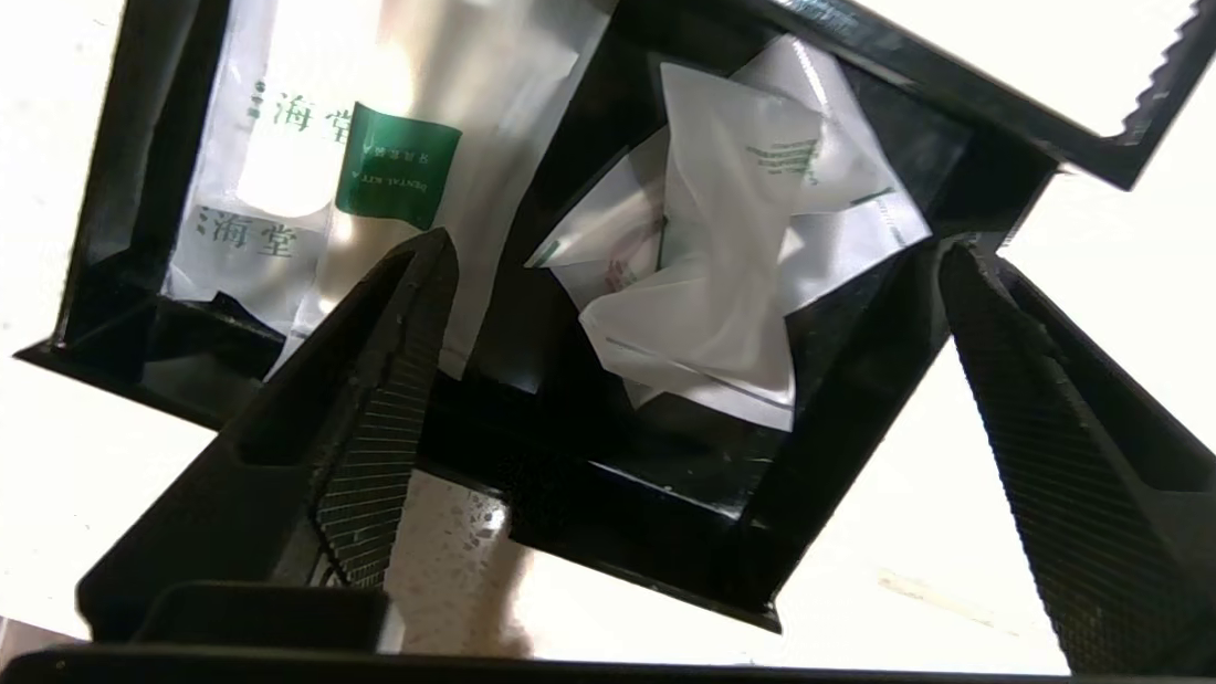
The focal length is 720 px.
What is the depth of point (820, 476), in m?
0.207
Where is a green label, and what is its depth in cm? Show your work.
Position in the image: (397, 162)
Edges: (344, 156), (445, 182)
Apparent size = √((445 - 344)² + (182 - 156)²) = 104 px
Physical size ≈ 2.5 cm
Depth = focal length × physical size / apparent size = 720 × 2.5 / 104 = 17.3 cm
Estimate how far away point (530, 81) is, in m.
0.181
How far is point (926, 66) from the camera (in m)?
0.146
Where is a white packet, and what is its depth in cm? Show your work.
Position in the image: (687, 334)
Edges: (678, 394), (775, 95)
Apparent size = √((775 - 678)² + (394 - 95)²) = 314 px
Physical size ≈ 7.9 cm
Depth = focal length × physical size / apparent size = 720 × 7.9 / 314 = 18.1 cm
